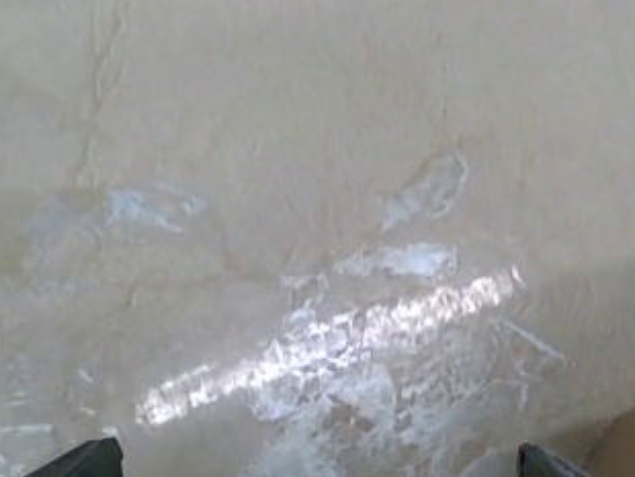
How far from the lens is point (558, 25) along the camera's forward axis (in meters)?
0.246

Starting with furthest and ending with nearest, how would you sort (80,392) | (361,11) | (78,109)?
(361,11) → (78,109) → (80,392)

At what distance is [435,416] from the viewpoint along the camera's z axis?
0.671 ft

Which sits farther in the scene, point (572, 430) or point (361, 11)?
point (361, 11)

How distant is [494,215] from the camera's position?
0.224m

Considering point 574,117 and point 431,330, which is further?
point 574,117

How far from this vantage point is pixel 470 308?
0.215m

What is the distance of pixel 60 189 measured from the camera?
204 millimetres

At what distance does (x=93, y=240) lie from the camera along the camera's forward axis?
0.202 metres

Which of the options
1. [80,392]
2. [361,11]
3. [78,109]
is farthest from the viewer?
[361,11]

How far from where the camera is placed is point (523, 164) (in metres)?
0.230

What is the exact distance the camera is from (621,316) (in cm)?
22.2

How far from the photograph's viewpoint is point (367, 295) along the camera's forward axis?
0.211 metres

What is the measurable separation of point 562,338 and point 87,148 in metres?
0.136

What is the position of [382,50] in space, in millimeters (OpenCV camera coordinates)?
(19, -53, 232)

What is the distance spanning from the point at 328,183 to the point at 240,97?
0.107 feet

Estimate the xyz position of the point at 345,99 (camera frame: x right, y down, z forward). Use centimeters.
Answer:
(0.8, -3.8, 22.6)

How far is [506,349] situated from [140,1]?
13.5 cm

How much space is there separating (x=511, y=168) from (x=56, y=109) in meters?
0.123

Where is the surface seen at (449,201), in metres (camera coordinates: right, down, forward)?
(0.037, -0.010, 0.223)

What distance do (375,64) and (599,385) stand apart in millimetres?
109

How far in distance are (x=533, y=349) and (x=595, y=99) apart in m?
0.080
